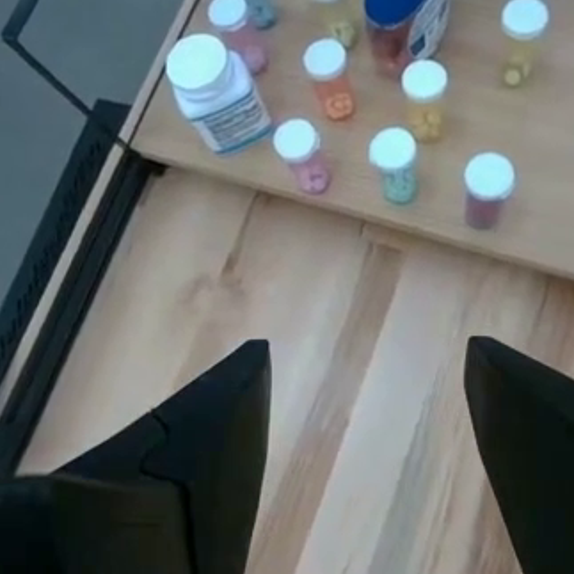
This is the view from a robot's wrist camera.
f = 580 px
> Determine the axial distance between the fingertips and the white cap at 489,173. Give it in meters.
Approx. 0.220 meters
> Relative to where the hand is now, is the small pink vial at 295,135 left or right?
Left
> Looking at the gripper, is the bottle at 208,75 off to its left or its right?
Left
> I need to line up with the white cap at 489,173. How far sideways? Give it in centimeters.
Right: 8.5 centimeters
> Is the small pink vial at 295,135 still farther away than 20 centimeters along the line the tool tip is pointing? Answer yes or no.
Yes
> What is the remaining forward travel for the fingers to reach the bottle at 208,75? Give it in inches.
Approx. 10.5 inches
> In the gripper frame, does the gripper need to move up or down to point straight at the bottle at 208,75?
Up
